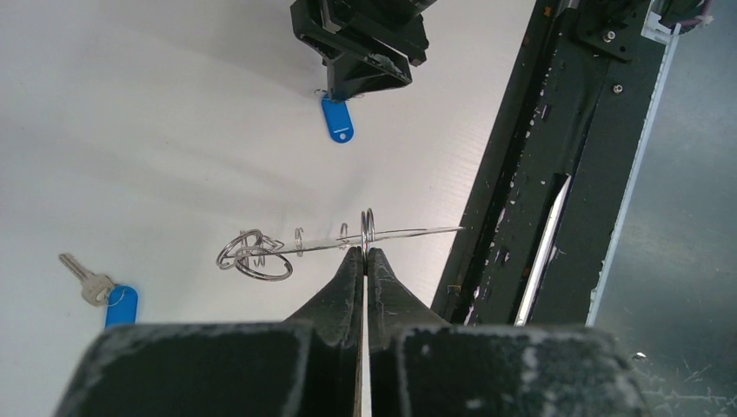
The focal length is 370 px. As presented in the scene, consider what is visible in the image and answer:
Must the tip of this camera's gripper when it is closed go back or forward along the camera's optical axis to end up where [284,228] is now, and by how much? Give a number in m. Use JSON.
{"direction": "forward", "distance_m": 0.186}

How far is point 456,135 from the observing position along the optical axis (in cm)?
36.5

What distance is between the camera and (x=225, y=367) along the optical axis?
3.2cm

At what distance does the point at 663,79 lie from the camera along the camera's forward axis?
396 millimetres

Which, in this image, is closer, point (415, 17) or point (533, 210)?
point (415, 17)

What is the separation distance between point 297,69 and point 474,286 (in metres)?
0.264

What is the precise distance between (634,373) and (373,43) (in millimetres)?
401

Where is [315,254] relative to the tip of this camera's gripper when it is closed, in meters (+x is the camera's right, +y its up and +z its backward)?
(-0.049, -0.023, -0.189)

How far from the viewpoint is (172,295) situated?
31.9 centimetres

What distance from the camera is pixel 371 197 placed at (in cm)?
34.9

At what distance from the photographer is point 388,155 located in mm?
353

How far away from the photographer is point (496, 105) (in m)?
0.372

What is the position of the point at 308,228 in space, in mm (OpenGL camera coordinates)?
(-56, -17, -339)

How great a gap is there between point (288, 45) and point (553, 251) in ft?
1.054

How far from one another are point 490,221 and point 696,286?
23.5 cm

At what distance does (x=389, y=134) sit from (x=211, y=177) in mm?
166

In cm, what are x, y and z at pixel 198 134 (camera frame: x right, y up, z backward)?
(-15.2, 6.7, -32.9)

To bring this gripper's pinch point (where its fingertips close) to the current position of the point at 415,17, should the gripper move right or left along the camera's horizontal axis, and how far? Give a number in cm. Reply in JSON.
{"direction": "right", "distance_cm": 3.2}

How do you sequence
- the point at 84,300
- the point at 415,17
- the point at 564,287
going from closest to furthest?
the point at 415,17, the point at 84,300, the point at 564,287

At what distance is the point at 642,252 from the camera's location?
1.249 ft

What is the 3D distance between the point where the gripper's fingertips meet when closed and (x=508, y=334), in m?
0.117

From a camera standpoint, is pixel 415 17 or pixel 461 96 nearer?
pixel 415 17

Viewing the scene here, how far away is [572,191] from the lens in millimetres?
372

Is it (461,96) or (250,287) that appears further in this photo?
(461,96)

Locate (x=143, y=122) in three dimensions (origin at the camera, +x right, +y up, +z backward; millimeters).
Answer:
(-198, 76, -323)

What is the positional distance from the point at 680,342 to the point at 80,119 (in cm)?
61.0

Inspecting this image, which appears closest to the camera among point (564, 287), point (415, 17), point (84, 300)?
point (415, 17)
